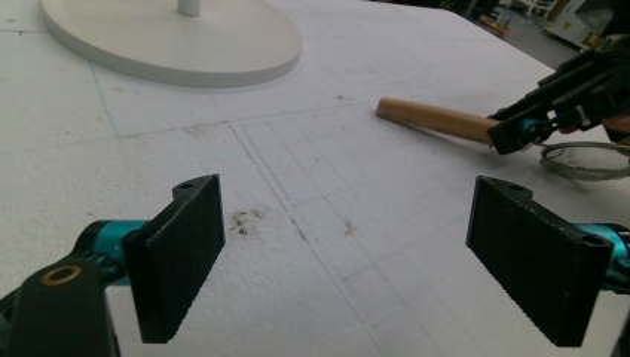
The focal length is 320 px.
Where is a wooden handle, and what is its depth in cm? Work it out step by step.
Position in the image: (464, 125)
Endpoints: (379, 105), (486, 131)
Apparent size = √((486 − 379)² + (131 − 105)²) = 110 px
Actual size ≈ 8.8 cm
Depth = focal length × actual size / apparent size = 320 × 8.8 / 110 = 25.6 cm
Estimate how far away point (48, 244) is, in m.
0.13
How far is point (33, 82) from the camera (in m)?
0.19
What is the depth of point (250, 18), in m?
0.33
